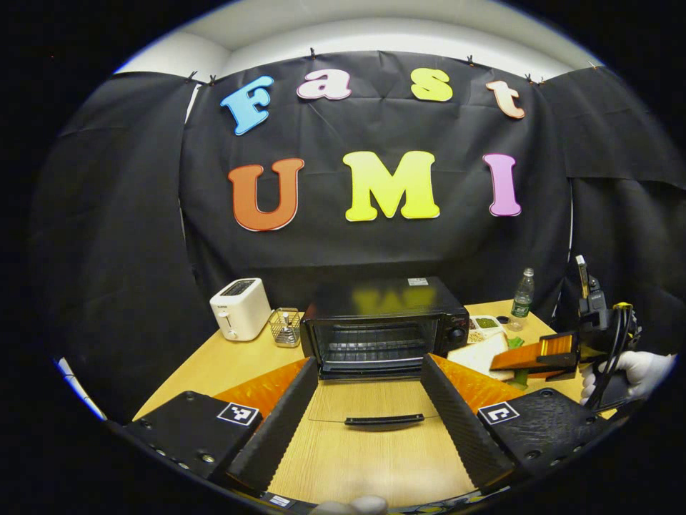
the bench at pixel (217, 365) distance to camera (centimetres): 48.4
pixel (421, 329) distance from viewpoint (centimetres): 49.9
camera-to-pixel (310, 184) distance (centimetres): 75.9
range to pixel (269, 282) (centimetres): 83.1
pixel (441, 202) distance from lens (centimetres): 73.0
